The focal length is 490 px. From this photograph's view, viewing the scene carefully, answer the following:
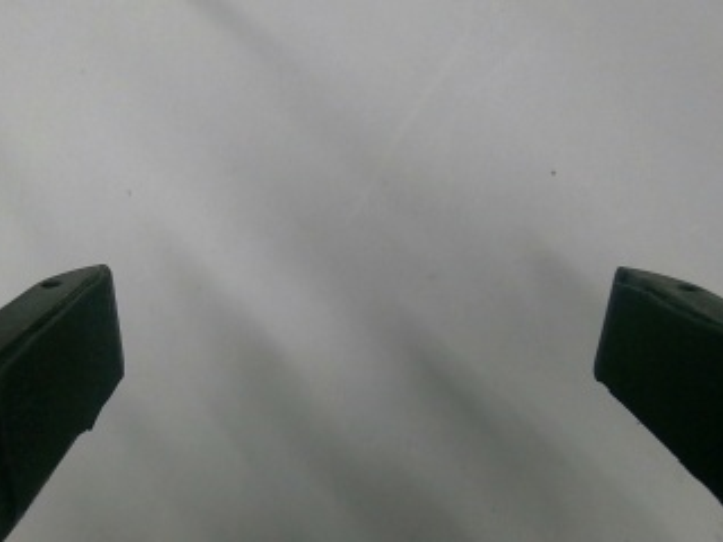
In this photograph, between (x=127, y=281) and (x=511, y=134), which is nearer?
(x=127, y=281)

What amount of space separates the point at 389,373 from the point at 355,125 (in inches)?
2.79

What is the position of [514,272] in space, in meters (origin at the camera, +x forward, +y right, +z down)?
(0.139, 0.041, 0.000)

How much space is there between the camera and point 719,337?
0.073 m

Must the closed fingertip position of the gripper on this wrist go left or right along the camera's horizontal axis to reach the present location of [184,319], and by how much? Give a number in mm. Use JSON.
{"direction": "left", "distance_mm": 45}

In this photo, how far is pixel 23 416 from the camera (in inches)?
2.35

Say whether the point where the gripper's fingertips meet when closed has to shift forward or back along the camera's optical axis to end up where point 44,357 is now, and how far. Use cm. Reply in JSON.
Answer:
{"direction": "back", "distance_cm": 4.8}

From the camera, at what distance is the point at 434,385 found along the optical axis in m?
0.129

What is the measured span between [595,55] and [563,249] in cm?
6.5

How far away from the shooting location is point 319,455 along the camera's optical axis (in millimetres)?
121

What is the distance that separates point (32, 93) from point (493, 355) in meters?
0.148

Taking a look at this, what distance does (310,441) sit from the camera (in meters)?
0.122

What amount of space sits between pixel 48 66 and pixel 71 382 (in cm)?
11.0

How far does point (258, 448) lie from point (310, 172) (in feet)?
0.245

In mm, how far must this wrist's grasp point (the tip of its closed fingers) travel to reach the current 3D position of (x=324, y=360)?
23

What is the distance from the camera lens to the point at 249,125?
13.8cm

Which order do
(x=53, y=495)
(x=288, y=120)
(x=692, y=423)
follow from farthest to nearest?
(x=288, y=120) → (x=53, y=495) → (x=692, y=423)

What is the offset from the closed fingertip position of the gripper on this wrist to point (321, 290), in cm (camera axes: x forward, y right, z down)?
(1.8, -0.9, -0.1)

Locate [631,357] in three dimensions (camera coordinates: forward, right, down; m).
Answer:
(0.088, 0.046, 0.015)

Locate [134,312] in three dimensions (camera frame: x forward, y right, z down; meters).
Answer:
(0.123, -0.059, 0.011)

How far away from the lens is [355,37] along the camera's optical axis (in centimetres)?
14.9

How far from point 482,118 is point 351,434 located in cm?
9.7

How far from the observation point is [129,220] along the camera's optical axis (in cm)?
12.8

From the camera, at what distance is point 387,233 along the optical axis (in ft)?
0.448

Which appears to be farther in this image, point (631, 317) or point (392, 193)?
point (392, 193)

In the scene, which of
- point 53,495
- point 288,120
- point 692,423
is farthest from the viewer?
point 288,120

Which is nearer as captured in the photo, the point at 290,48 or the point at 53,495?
the point at 53,495
